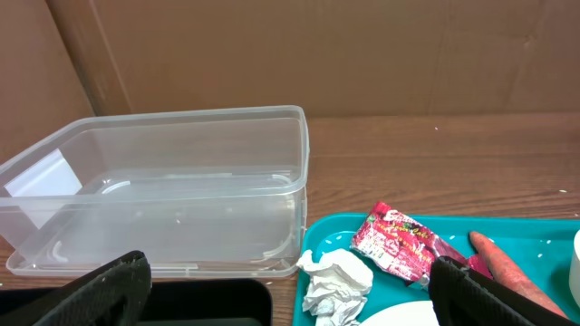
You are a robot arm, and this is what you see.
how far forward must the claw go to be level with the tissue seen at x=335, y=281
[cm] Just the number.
10.4
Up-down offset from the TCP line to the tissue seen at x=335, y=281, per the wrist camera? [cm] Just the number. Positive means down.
12.0
